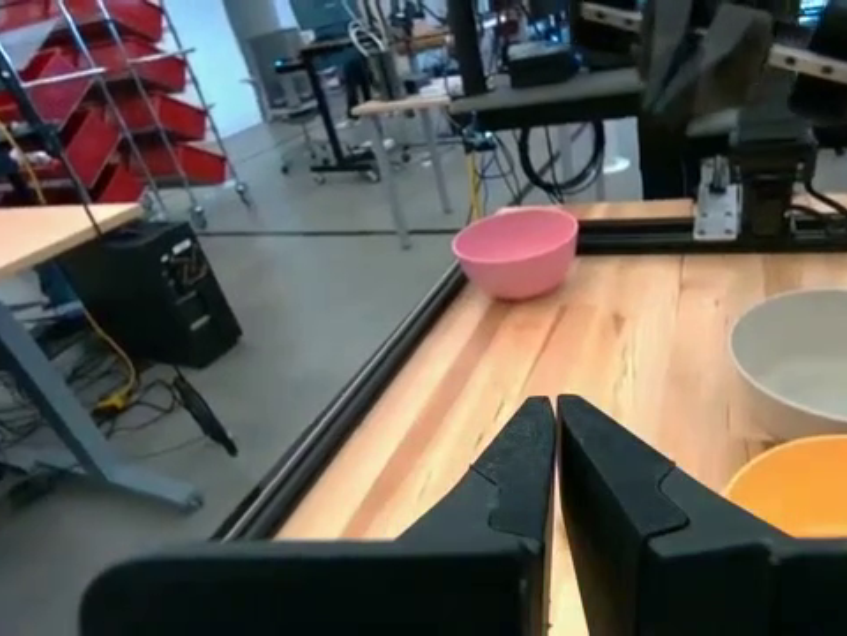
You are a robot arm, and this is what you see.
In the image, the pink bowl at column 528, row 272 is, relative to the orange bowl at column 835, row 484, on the left.
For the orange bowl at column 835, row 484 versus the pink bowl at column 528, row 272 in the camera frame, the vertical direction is down.
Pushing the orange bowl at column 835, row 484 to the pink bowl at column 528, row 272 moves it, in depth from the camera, farther
